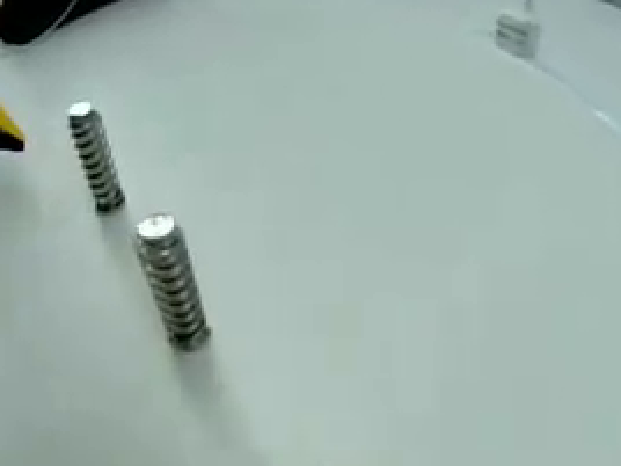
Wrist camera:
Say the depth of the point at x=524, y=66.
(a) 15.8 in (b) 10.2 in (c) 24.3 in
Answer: a
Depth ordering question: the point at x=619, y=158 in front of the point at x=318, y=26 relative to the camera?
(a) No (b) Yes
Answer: b
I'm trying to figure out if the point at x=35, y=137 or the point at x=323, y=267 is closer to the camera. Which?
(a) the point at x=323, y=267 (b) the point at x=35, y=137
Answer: a
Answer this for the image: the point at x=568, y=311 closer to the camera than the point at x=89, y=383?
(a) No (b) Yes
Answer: a
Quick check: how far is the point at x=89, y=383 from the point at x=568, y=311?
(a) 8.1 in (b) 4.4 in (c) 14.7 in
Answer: a
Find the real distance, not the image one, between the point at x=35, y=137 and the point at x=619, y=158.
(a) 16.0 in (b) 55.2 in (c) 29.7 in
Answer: a
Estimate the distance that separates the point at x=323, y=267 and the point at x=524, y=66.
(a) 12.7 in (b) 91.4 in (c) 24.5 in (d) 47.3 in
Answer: a
